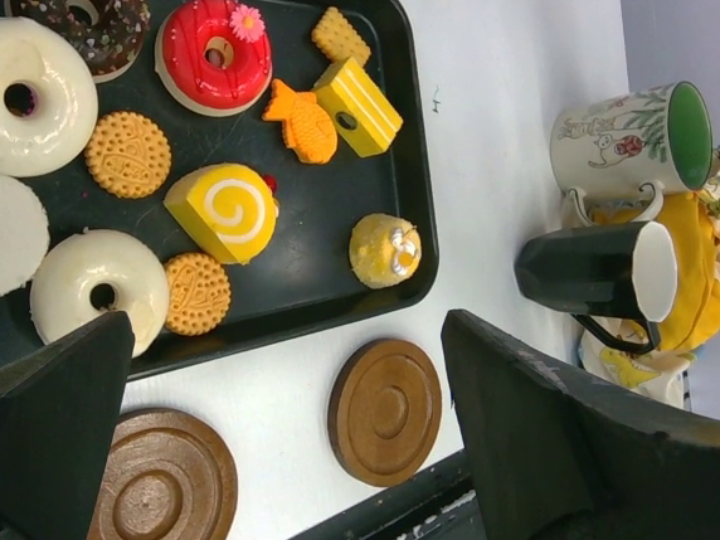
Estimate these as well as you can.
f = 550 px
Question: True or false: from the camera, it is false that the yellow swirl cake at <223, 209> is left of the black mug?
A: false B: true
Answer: A: false

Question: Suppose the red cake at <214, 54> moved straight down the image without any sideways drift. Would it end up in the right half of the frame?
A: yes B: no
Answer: B: no

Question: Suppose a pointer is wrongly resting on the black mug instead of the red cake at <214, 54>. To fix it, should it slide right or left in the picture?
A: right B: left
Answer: B: left

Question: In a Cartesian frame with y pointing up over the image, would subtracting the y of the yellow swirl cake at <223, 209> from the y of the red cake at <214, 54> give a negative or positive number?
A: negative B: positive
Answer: B: positive

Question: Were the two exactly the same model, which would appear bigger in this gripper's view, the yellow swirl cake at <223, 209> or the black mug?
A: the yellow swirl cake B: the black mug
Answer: A: the yellow swirl cake

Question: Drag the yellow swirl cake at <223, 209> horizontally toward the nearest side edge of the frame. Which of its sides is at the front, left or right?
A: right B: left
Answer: B: left

